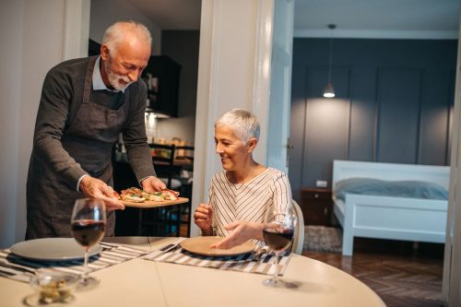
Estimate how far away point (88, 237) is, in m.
0.992
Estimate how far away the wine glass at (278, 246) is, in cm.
106.2
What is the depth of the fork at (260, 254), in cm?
134.5
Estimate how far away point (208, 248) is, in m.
1.302
